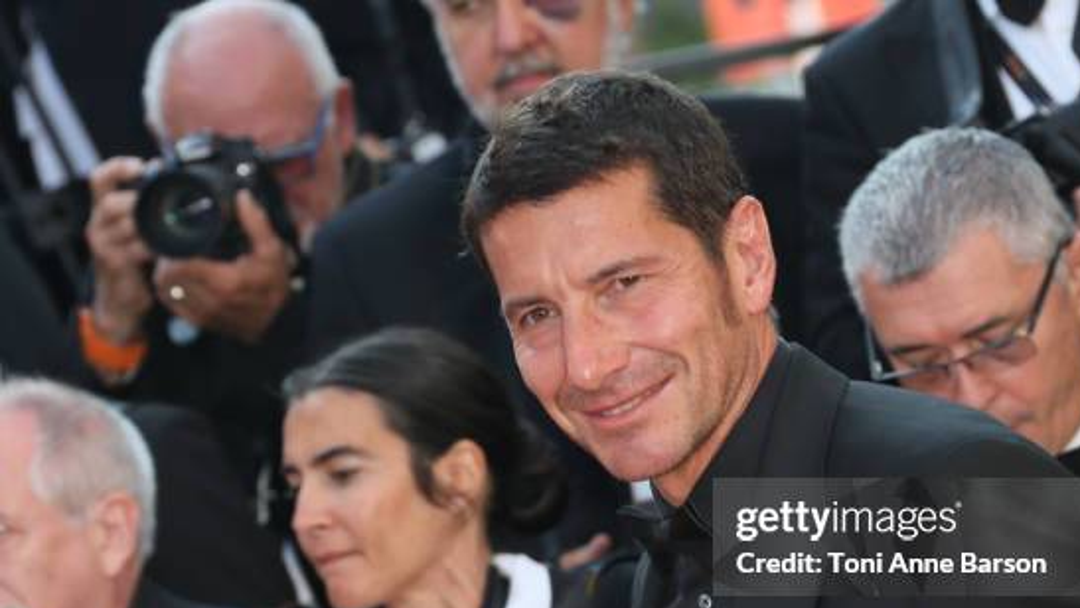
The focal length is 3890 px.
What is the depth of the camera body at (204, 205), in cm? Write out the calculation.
Edges: (134, 215), (290, 215)
True size ≈ 30.7 cm
Size in the image = 290 - 134 = 156 px
Depth = focal length * true size / size in the image = 3890 * 30.7 / 156 = 765.5 cm
